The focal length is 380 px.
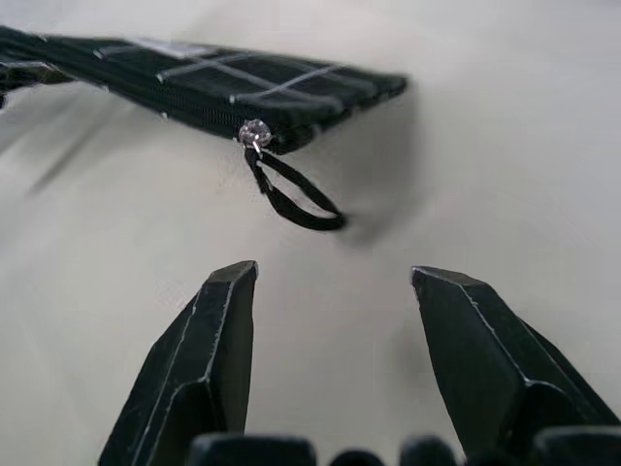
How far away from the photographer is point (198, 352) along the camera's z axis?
6.2cm

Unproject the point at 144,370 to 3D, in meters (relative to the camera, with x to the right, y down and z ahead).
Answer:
(-0.026, 0.022, 0.061)

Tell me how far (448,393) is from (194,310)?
0.180ft

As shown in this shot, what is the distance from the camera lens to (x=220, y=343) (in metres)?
0.06

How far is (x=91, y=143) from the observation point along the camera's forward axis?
27.8 cm

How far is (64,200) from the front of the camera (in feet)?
0.84

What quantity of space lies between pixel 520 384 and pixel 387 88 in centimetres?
14.8

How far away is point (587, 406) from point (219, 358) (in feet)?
0.19

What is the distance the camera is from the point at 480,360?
0.07 meters

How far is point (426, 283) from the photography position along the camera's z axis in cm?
9.3

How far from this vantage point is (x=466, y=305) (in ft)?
0.24

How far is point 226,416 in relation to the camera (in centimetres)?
6.2

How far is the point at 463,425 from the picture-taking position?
74mm

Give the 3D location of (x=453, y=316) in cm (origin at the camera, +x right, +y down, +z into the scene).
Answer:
(3.0, 1.7, 7.8)

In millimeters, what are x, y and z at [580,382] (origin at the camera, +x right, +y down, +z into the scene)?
(44, 24, 60)
